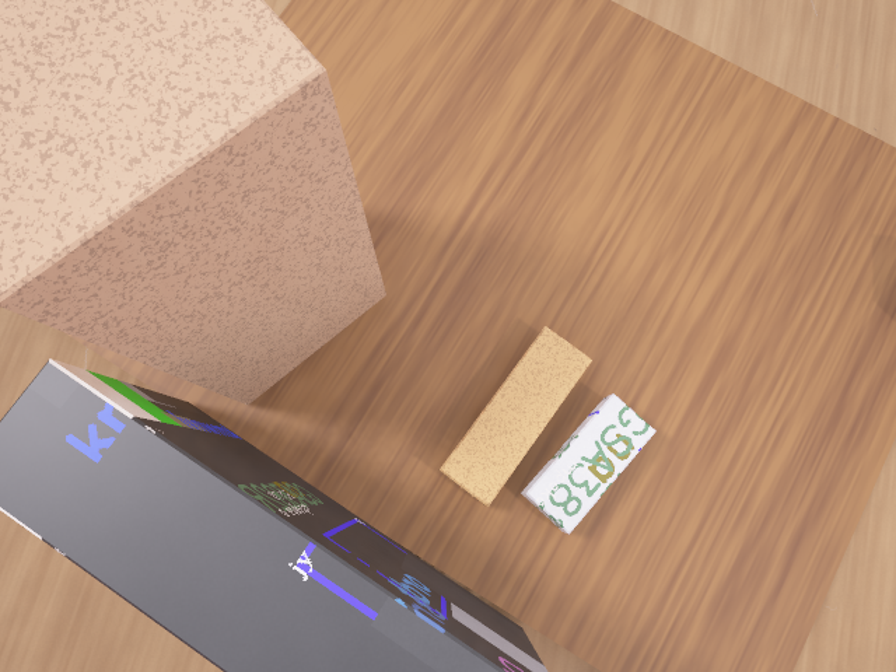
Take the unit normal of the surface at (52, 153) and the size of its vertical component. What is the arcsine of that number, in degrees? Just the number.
90
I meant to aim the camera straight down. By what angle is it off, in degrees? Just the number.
13
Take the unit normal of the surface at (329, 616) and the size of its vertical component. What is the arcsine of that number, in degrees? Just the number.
90
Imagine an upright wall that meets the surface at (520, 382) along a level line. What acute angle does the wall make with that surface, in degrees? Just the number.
90
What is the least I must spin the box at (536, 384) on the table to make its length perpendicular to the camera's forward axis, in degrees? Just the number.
53
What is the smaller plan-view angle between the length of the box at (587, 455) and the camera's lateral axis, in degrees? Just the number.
47
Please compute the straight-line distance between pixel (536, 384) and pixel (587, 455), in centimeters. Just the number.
3
